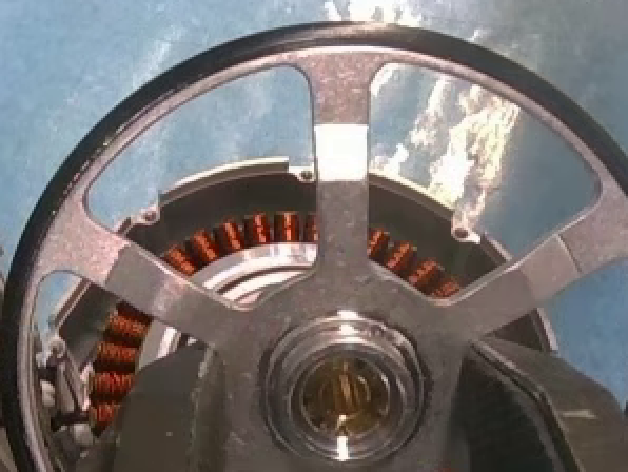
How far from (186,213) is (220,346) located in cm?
5.1

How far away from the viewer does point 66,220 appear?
0.094 meters

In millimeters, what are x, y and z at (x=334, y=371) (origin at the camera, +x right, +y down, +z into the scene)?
(2, 16, 95)

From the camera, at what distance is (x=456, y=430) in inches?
3.82

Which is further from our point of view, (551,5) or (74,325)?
(551,5)

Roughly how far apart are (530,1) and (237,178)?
16.6cm

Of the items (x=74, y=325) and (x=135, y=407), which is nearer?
(x=135, y=407)

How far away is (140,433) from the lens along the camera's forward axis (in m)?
0.071

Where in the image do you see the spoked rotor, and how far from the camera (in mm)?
(344, 384), 96 mm

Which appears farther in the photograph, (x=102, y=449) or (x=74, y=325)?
(x=74, y=325)

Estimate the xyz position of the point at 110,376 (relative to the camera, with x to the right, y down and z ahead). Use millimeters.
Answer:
(-33, 23, 130)

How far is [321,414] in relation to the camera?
0.315ft

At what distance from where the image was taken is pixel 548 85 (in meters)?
0.099

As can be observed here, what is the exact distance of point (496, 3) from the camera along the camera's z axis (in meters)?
0.271

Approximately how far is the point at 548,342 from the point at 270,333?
0.127ft

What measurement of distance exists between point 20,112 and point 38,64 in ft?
0.066

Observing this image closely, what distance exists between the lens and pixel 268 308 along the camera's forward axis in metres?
0.095

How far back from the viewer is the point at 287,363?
95mm
